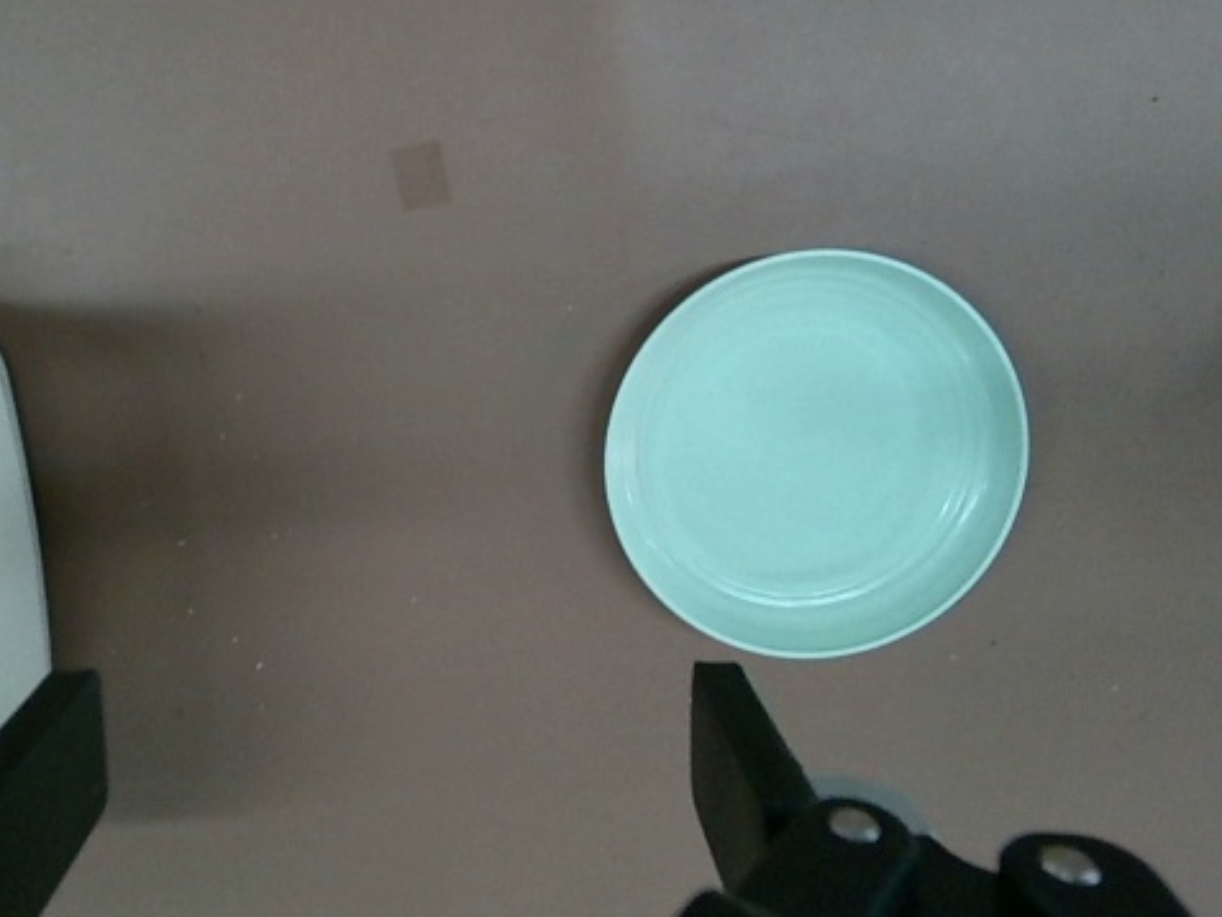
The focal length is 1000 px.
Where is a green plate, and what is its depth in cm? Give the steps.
Pixel: (821, 423)
Endpoints: (605, 454), (1028, 454)
Size in the image = 1028 − 605 = 423 px
True size ≈ 20.0 cm
Depth = focal length × true size ÷ size in the image = 1000 × 20.0 ÷ 423 = 47.3 cm
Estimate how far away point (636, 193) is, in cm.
47.3
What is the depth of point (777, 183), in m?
0.470
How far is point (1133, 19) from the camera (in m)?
0.456
